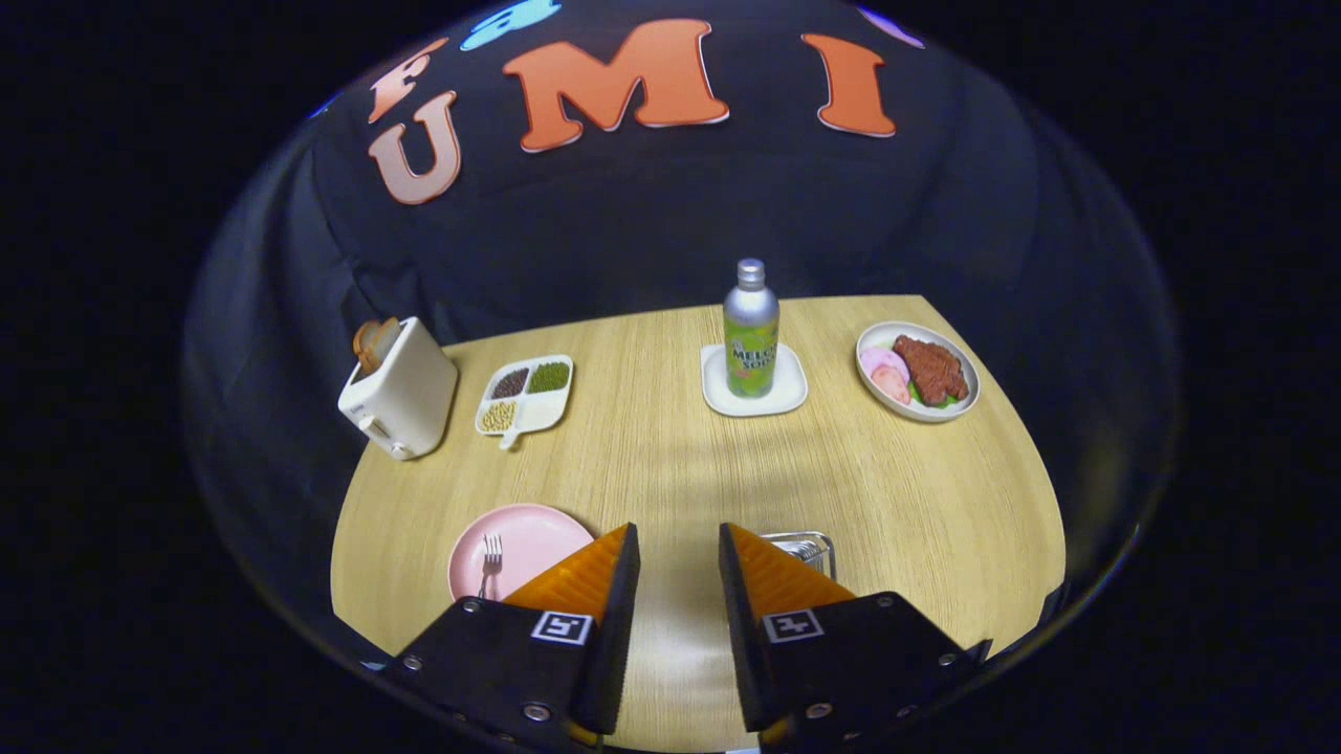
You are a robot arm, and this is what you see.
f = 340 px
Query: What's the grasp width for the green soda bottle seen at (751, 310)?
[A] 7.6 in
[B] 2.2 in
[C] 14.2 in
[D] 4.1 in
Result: [B] 2.2 in
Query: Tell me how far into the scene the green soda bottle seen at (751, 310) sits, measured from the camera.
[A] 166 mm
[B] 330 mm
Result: [B] 330 mm
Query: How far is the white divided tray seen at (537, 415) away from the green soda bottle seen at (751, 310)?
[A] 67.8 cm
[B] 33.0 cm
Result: [B] 33.0 cm
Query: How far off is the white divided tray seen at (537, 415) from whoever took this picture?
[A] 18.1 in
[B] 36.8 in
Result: [A] 18.1 in
